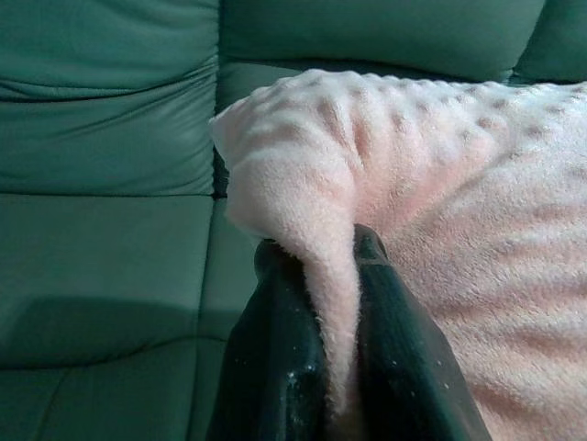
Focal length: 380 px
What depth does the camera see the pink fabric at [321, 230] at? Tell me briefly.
Around 6.8 cm.
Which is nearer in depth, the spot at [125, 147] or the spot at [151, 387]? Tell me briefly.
The spot at [151, 387], by the look of it.
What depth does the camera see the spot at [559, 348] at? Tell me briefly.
Around 8.1 cm.
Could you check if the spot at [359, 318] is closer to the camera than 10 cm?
Yes
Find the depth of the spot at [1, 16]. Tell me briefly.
Somewhere near 49.3 cm.
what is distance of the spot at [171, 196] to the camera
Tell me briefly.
I'd estimate 66.4 cm.
